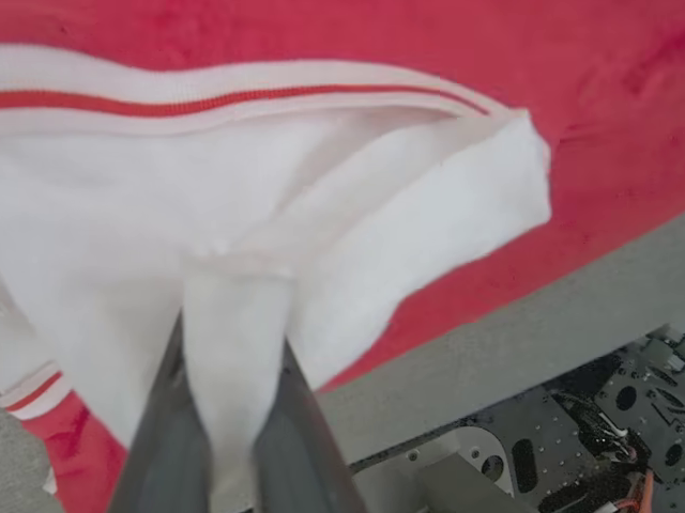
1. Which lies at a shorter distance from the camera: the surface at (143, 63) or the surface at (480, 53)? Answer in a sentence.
Between the surface at (143, 63) and the surface at (480, 53), the one more in the foreground is the surface at (143, 63).
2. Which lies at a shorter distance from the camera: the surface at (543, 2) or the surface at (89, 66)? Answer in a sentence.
Between the surface at (543, 2) and the surface at (89, 66), the one more in the foreground is the surface at (89, 66).
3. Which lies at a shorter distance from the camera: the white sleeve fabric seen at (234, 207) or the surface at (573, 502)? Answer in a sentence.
Between the white sleeve fabric seen at (234, 207) and the surface at (573, 502), the one more in the foreground is the white sleeve fabric seen at (234, 207).
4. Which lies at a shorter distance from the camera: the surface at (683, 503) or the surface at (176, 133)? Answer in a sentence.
Between the surface at (683, 503) and the surface at (176, 133), the one more in the foreground is the surface at (176, 133).
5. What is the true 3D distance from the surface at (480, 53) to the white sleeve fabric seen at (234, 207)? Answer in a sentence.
The vector from the surface at (480, 53) to the white sleeve fabric seen at (234, 207) has a length of 10.0cm.
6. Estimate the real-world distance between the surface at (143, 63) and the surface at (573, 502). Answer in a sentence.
The estimated distance from the surface at (573, 502) to the surface at (143, 63) is 71.2cm.
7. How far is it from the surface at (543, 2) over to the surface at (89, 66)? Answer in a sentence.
The distance from the surface at (543, 2) to the surface at (89, 66) is 15.5cm.
